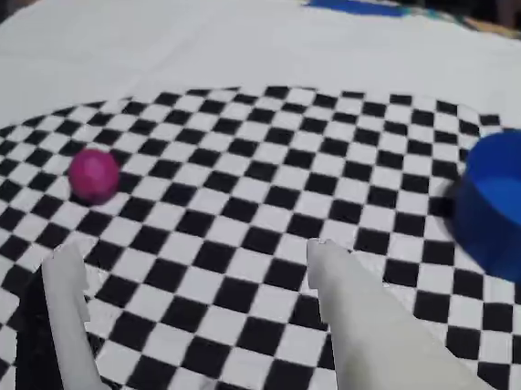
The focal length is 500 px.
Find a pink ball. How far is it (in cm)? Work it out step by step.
Pixel: (93, 174)
Edge pixels: (93, 148), (93, 205)
Apparent size = 205 − 148 = 57 px
Actual size ≈ 3.5 cm
Depth = focal length × actual size ÷ apparent size = 500 × 3.5 ÷ 57 = 30.7 cm
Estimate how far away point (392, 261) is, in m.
0.267
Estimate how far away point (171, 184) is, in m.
0.318
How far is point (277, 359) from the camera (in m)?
0.219
